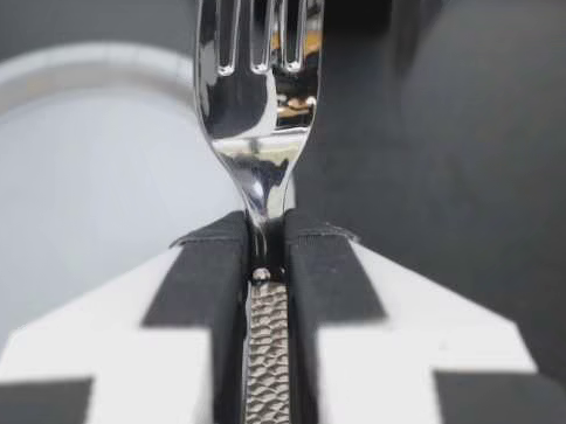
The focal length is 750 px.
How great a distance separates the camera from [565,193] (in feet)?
1.37

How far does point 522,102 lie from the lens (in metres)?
0.45

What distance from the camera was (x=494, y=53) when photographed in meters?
0.46

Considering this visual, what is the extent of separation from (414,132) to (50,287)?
223 millimetres

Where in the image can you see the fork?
[257, 129]

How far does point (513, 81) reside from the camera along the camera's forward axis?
0.45 meters

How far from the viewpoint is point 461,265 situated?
1.308 ft

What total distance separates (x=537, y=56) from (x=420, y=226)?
0.14 m

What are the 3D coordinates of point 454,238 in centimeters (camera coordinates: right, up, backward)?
(9.3, -1.5, -40.6)

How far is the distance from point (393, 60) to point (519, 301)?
0.556 feet

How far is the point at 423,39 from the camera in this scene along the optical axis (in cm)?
47.1

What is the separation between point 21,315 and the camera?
1.269 ft

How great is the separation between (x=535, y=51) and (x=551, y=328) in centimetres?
18.0

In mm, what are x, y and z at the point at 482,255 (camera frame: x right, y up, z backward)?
(107, -23, -401)

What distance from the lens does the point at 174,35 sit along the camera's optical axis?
1.538 ft
